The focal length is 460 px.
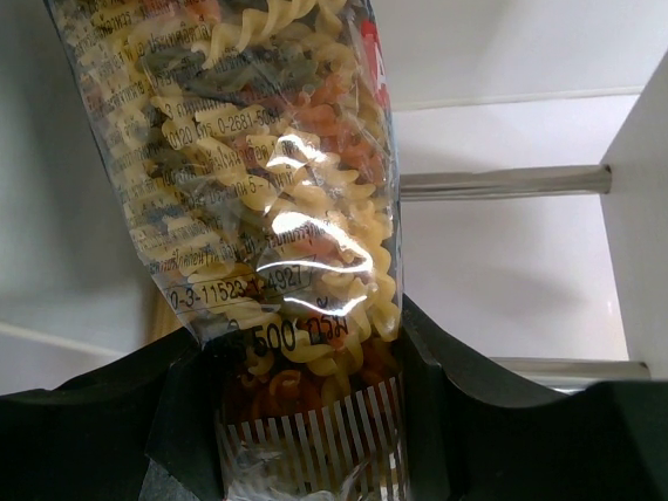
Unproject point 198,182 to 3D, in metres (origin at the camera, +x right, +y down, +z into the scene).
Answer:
(-0.027, -0.014, 0.092)

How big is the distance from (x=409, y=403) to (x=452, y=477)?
1.32 inches

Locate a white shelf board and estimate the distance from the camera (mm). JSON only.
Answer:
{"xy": [660, 232], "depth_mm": 294}

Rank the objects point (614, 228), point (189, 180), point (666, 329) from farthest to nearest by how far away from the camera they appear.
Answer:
1. point (614, 228)
2. point (666, 329)
3. point (189, 180)

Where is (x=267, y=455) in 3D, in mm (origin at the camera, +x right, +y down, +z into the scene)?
(-14, 44, 99)

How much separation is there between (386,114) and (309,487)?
84mm

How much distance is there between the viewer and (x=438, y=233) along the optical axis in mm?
459

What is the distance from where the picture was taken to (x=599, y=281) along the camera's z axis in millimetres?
424

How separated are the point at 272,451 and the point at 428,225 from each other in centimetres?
38.5

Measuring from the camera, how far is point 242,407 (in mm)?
98

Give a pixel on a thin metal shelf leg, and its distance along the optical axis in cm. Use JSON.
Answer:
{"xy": [502, 180], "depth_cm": 39.1}

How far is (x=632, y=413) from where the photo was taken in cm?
3.2

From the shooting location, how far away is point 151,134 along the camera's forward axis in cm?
9.2

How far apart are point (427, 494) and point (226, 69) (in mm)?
88

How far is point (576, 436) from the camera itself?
36 millimetres

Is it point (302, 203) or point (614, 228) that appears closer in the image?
point (302, 203)

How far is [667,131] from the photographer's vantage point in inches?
11.11

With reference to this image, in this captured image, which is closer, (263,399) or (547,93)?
(263,399)

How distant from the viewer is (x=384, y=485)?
101mm
